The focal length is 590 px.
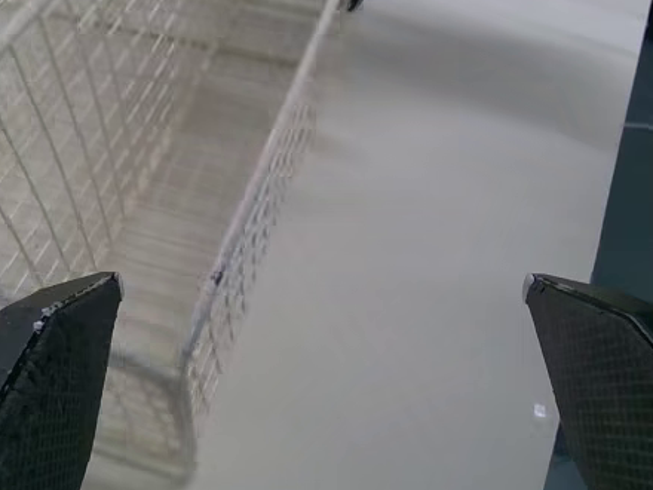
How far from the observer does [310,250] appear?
0.28 metres

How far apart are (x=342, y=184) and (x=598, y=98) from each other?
17.6 cm

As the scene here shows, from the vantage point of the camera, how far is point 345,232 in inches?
11.33

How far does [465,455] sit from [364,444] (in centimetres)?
4.0

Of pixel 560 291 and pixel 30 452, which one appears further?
pixel 560 291

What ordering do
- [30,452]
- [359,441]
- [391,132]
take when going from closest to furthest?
[30,452] < [359,441] < [391,132]

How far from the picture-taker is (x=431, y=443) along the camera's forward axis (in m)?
0.23

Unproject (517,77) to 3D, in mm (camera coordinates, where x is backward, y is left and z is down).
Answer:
(-366, -115, -102)

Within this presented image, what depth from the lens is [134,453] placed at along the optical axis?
216 millimetres

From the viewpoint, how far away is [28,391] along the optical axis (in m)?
0.06

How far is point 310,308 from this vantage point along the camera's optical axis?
262 mm

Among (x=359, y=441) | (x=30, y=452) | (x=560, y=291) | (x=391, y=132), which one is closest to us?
(x=30, y=452)

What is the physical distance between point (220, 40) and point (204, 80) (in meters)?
0.03

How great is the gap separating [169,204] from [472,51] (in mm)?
218

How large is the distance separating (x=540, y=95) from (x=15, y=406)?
0.36 metres

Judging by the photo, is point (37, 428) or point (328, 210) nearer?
point (37, 428)

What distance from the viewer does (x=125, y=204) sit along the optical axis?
278mm

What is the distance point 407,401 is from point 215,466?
0.267 ft

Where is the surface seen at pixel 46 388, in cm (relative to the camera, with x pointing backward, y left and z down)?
(-6.6, 3.3, 1.7)

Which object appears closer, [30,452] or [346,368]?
[30,452]

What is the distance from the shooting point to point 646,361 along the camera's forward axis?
73 mm

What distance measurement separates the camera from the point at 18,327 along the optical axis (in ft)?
0.22

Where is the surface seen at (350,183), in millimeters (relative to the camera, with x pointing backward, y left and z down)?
(-305, -12, -32)
